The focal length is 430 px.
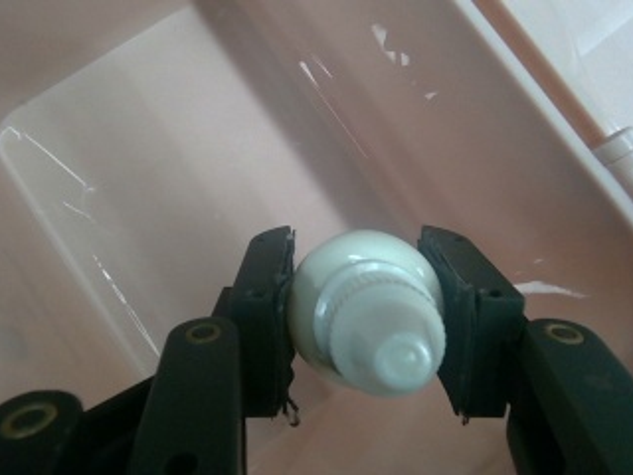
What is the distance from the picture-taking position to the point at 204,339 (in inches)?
2.68

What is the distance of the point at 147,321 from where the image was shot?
0.204 meters

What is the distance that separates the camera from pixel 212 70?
0.715ft

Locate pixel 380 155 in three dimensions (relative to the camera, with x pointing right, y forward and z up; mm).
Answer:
(32, 214, 41)

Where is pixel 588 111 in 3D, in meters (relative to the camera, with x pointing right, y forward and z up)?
(0.059, 0.092, 0.027)

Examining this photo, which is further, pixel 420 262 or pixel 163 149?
pixel 163 149

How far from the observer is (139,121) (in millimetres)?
214

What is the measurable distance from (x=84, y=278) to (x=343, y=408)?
138mm

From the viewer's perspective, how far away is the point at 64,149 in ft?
0.693

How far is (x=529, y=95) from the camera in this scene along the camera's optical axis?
0.300 feet

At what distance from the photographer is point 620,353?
94mm

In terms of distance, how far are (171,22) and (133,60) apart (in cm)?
2.7

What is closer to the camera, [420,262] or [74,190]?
[420,262]

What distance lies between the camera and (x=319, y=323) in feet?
0.257

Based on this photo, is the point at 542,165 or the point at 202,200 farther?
the point at 202,200

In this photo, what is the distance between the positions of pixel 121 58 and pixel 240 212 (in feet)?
0.327

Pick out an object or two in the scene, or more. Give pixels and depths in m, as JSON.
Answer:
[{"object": "box floor", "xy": [147, 149], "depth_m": 0.213}, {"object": "small white bottle", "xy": [366, 313], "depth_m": 0.073}]
